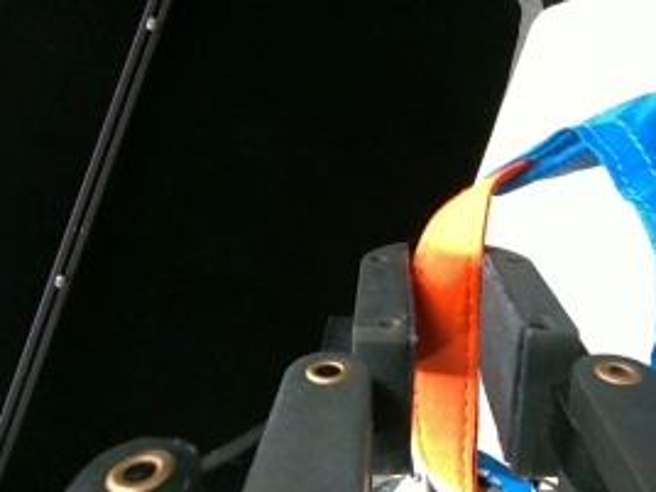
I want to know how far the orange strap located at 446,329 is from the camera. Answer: approx. 10.9 centimetres
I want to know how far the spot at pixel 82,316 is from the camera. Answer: approx. 114.3 centimetres
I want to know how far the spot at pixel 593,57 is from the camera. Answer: approx. 52.9 centimetres
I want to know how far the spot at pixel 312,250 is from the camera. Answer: approx. 130.1 centimetres
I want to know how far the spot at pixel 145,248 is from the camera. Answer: approx. 116.4 centimetres
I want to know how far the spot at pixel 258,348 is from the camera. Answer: approx. 129.9 centimetres
